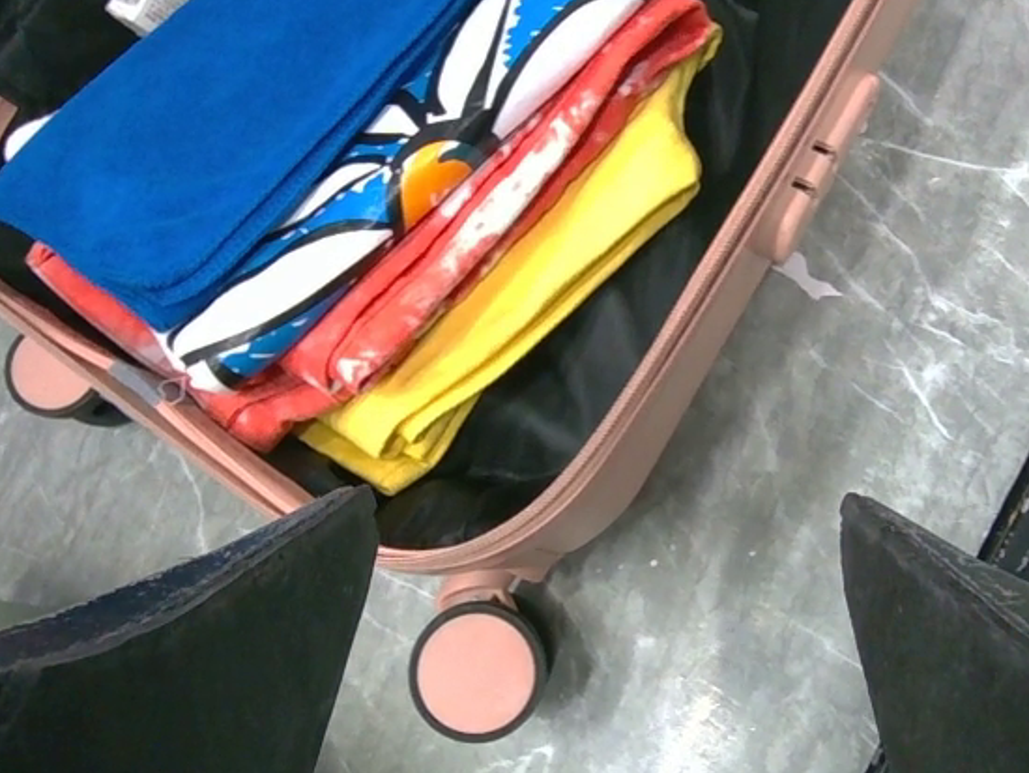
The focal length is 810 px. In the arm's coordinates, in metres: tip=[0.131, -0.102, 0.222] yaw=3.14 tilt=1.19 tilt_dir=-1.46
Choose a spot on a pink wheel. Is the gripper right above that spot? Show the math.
Pink wheel: at (479, 669)
Going straight down, the gripper lands at: (754, 585)
Gap right in the image ≈ -0.102 m
Gap up in the image ≈ -0.036 m
Image right, in the arm's axes = (cos(yaw), sin(yaw)) = (cos(3.14), sin(3.14)) = (-1.000, 0.002)
Image up, in the arm's axes = (-sin(yaw), cos(yaw)) = (-0.002, -1.000)
Move = gap right · image right + gap up · image up = -0.102 · (-1.000, 0.002) + (-0.036) · (-0.002, -1.000) = (0.102, 0.036) m
Target = tip + move = (0.131, -0.102) + (0.102, 0.036) = (0.233, -0.066) m
Length of the move = √(0.102² + 0.036²) = 0.108 m
Lined up (within 0.02 m)? 0.108 ≥ 0.02, so no
